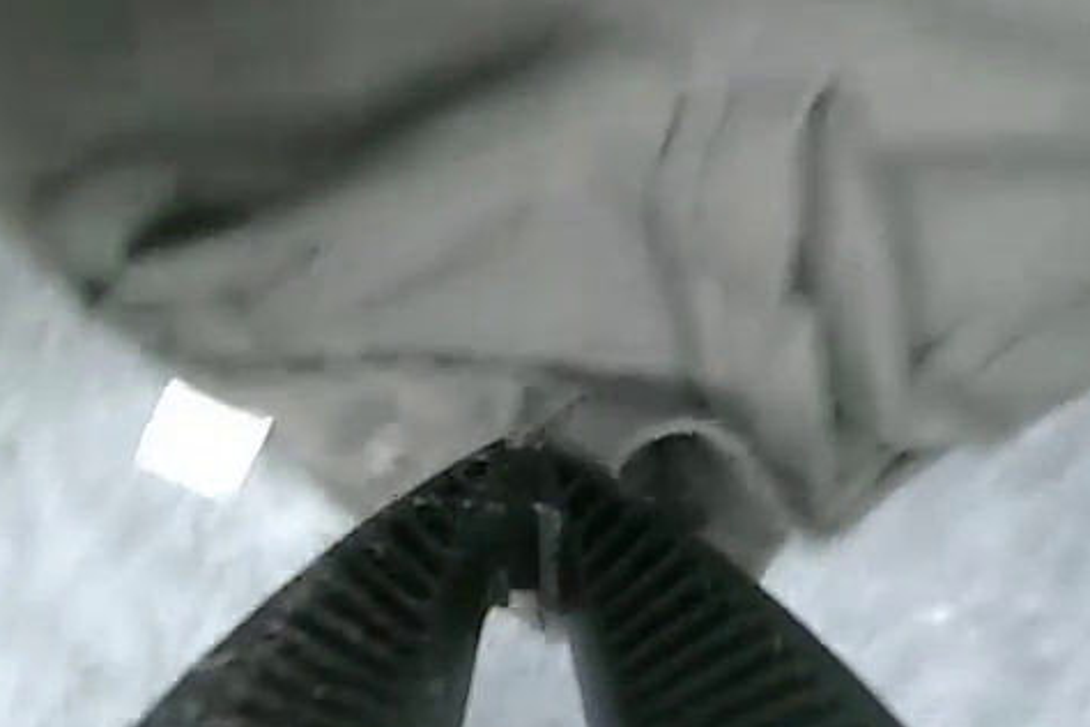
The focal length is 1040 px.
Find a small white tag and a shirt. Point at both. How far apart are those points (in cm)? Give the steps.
Small white tag: pixel (201, 440), depth ≈ 17.8 cm
Shirt: pixel (642, 238), depth ≈ 15.6 cm
Offset across the image ≈ 8.1 cm
Depth offset = 17.8 - 15.6 = 2.2 cm
Straight-line distance = √(offset across the image² + depth offset²) = √(8.1² + 2.2²) = 8.4 cm
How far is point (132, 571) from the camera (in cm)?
18.9
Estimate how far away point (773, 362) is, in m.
0.160
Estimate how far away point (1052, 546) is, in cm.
18.7
